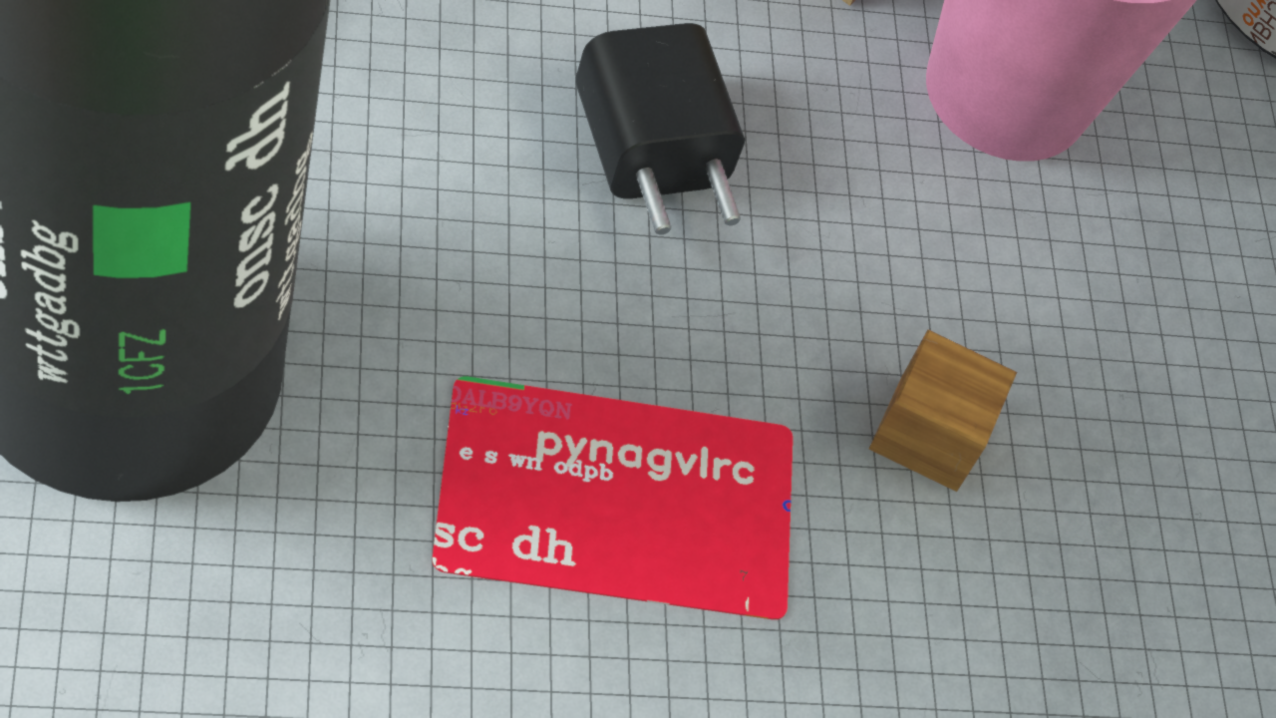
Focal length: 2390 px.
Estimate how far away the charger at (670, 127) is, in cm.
62.3
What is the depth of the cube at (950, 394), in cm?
59.8
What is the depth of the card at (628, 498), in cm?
58.4
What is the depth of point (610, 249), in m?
0.62
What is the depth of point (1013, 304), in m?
0.64
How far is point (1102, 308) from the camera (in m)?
0.64
